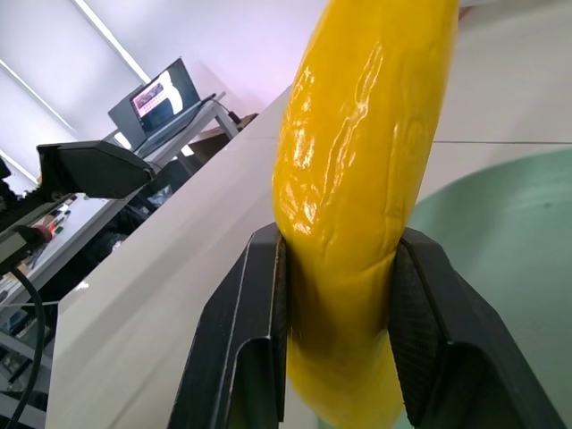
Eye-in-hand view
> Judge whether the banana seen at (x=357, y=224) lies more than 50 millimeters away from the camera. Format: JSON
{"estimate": true}
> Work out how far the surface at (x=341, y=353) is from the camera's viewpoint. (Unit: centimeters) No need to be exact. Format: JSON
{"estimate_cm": 8}
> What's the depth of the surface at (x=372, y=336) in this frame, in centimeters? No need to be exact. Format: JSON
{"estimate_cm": 8}
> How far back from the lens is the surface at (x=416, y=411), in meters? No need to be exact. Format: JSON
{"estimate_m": 0.07}
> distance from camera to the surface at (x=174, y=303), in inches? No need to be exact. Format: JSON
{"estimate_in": 15}
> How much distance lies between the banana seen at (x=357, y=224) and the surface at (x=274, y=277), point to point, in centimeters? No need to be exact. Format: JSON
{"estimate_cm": 2}
